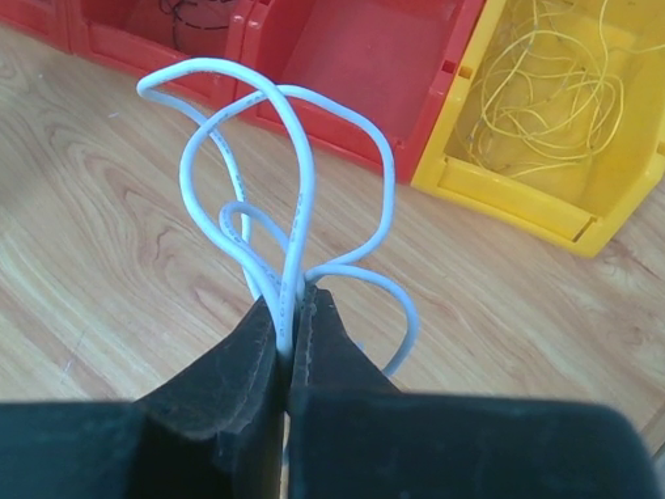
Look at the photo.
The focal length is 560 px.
[request] which is deeper the spot at pixel column 293, row 352 or the spot at pixel column 444, row 85
[reply] the spot at pixel column 444, row 85
[request] Is distance camera to the spot at pixel column 322, row 207 smaller than 200 mm?
[reply] no
[request] the depth at the spot at pixel column 100, row 118? In mm, please.
[reply] roughly 391 mm
[request] What is the depth value of the spot at pixel column 259, row 117? In mm, please.
[reply] roughly 369 mm
[request] The spot at pixel column 508, row 204 is less than 100 mm from camera, true?
[reply] no
[request] Compute the depth of the spot at pixel column 159, row 249 in camera coordinates. In mm, please.
[reply] roughly 378 mm
